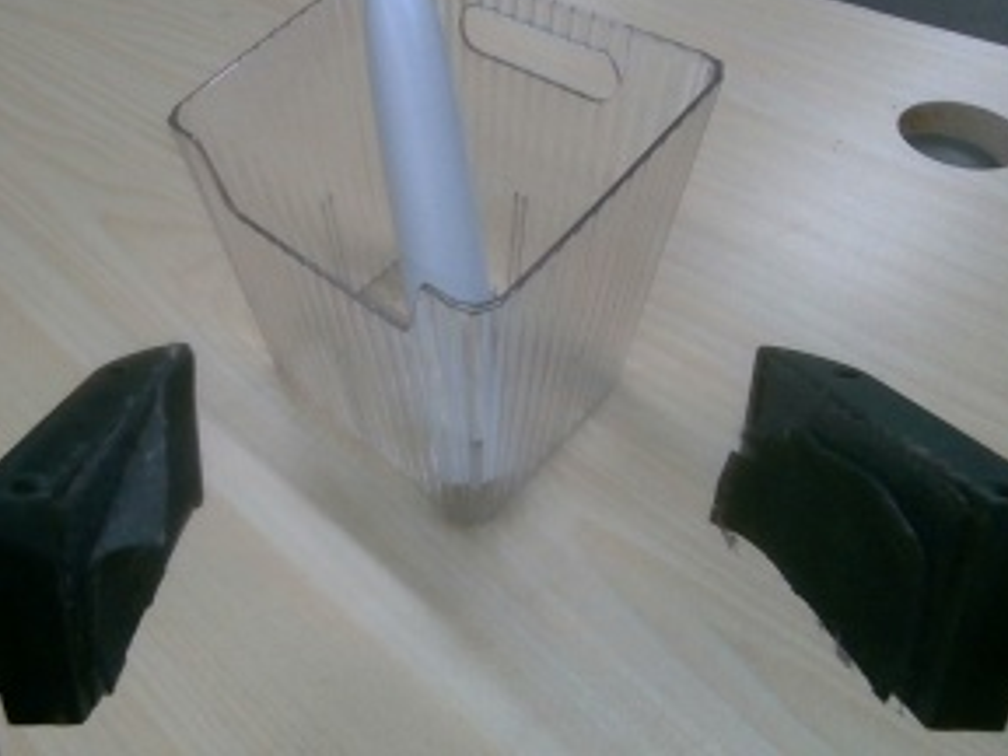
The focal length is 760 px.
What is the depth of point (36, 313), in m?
0.303
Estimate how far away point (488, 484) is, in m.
0.217
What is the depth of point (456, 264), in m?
0.211
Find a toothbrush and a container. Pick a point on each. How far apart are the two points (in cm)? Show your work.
Toothbrush: at (421, 127), depth ≈ 20.9 cm
Container: at (572, 337), depth ≈ 19.3 cm
Difference in the image plane ≈ 6.9 cm
Depth difference = 20.9 - 19.3 = 1.6 cm
Straight-line distance = √(difference in the image plane² + depth difference²) = √(6.9² + 1.6²) = 7.1 cm
